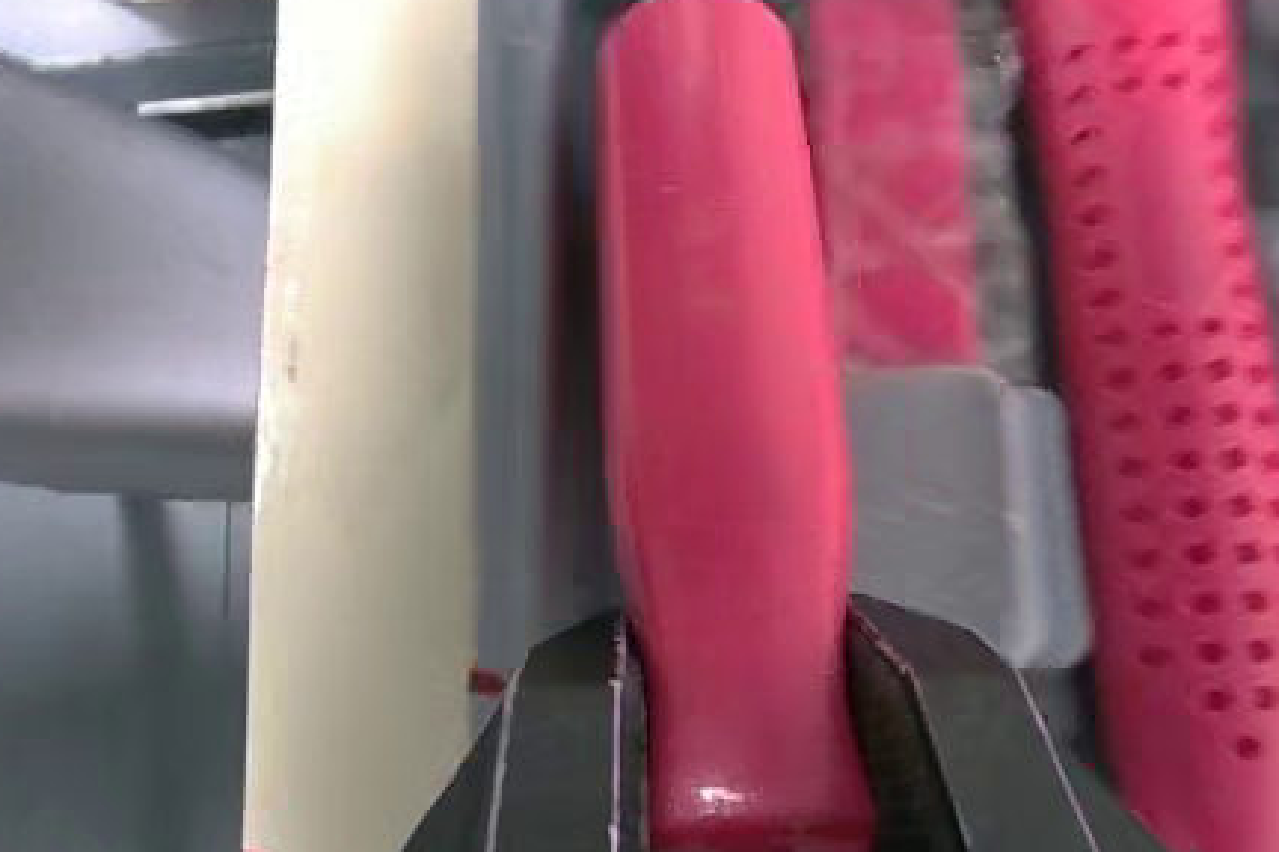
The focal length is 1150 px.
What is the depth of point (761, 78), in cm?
10.4
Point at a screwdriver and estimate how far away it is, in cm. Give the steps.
Pixel: (722, 417)
Endpoints: (642, 643), (843, 625)
Apparent size = sqrt((843 - 642)^2 + (643 - 625)^2) = 202 px
True size ≈ 1.5 cm
Distance = focal length * true size / apparent size = 1150 * 1.5 / 202 = 8.5 cm
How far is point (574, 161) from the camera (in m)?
0.118
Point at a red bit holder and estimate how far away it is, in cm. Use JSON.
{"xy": [1209, 663], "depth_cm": 10.6}
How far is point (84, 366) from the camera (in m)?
0.234
